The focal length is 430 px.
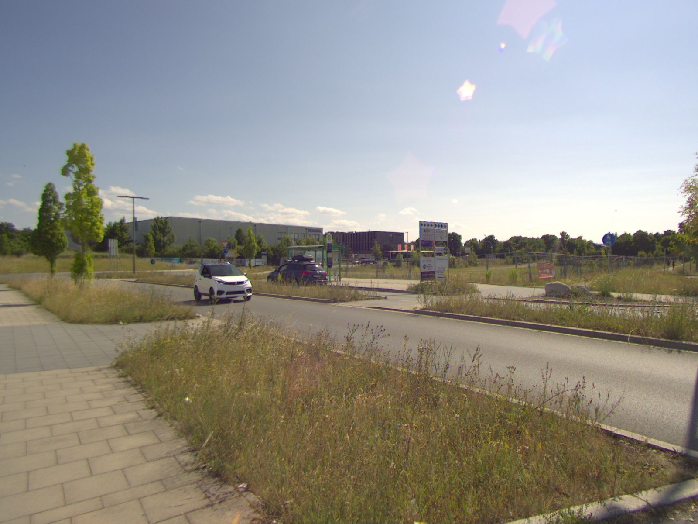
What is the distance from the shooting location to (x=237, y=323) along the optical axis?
8194mm

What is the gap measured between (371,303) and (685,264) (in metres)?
47.7

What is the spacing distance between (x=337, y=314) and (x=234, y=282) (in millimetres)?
7261

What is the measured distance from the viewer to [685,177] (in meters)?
19.4

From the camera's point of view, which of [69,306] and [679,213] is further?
[679,213]

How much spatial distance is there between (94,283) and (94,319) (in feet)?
19.4

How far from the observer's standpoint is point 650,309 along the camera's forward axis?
833 centimetres

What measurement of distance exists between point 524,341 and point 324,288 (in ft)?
32.7

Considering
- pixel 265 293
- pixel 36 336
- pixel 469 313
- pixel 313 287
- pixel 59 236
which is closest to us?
pixel 36 336

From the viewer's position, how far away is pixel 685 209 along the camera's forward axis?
1930 centimetres

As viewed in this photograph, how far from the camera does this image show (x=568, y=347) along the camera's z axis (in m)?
6.92

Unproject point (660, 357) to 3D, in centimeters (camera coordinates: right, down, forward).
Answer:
(462, 137, 608)

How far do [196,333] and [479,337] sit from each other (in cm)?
513

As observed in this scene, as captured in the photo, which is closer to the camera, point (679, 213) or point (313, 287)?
point (313, 287)

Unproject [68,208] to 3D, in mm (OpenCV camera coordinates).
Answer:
(-10789, -1961, 17354)

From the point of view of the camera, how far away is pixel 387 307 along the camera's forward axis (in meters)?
12.8

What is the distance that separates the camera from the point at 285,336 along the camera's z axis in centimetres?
776

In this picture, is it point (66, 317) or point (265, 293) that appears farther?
point (265, 293)

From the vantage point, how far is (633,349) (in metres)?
6.61

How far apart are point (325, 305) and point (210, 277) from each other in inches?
226

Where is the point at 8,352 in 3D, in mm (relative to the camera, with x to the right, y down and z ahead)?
(-5502, 1407, 7328)

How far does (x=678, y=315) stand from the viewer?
7.27 m

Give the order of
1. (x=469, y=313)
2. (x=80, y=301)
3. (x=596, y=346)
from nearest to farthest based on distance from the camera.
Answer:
(x=596, y=346) → (x=469, y=313) → (x=80, y=301)
